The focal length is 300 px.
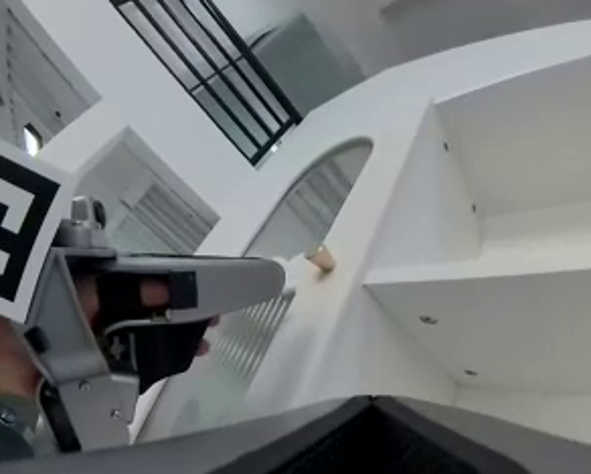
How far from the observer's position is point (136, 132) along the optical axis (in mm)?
1659

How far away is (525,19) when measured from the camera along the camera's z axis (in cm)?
197.4

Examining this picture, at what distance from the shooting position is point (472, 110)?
35.5 centimetres

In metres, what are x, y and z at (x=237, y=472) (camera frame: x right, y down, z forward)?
(-0.015, 0.052, 0.060)

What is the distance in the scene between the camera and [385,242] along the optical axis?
263 mm

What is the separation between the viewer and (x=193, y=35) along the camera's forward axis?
6.983ft

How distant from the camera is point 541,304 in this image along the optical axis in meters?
0.150

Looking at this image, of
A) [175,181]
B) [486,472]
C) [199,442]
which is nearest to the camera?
[486,472]

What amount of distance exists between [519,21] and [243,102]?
104.95 inches

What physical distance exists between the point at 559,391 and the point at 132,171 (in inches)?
82.85

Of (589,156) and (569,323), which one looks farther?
(589,156)

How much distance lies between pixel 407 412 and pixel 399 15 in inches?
141.20

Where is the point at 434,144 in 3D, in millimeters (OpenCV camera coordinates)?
(179, -125, 365)

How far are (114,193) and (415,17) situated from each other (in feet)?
10.062

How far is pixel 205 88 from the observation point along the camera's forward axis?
7.272 ft

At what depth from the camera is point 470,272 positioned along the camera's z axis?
168 mm

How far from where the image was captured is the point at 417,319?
0.235 meters

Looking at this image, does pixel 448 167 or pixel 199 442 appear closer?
pixel 199 442

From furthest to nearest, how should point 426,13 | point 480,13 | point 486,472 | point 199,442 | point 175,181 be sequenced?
point 426,13 > point 480,13 > point 175,181 > point 199,442 > point 486,472

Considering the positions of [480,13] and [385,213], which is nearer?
[385,213]

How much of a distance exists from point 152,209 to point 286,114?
1.359 m

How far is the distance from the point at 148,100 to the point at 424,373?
78.07 inches

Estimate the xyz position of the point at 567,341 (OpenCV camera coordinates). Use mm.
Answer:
(198, 81, 163)
